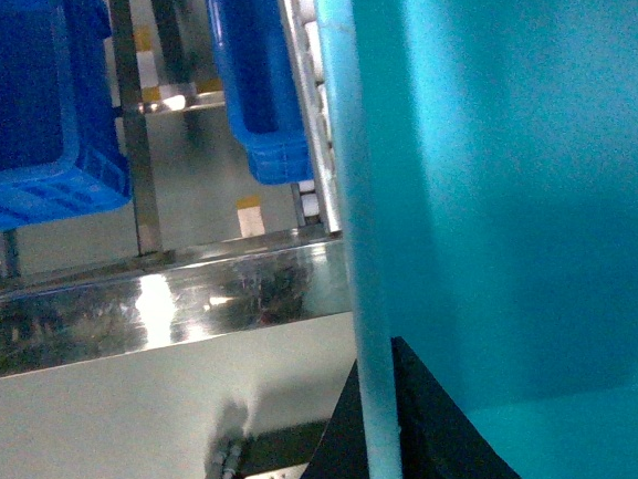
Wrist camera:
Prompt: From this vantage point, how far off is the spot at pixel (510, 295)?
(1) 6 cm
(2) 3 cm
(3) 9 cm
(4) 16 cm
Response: (4) 16 cm

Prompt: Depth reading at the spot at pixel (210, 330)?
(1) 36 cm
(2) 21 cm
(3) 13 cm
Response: (2) 21 cm

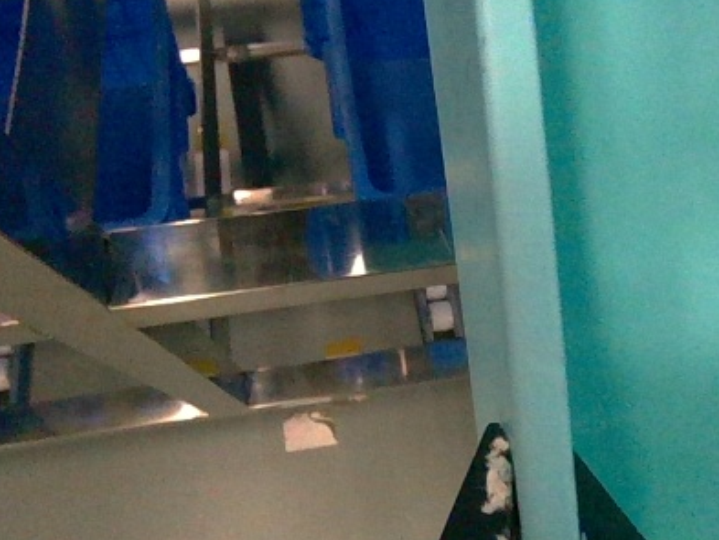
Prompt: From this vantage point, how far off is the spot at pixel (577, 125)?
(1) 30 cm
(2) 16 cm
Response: (2) 16 cm

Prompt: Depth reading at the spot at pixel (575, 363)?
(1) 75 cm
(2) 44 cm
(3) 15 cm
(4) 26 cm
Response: (3) 15 cm

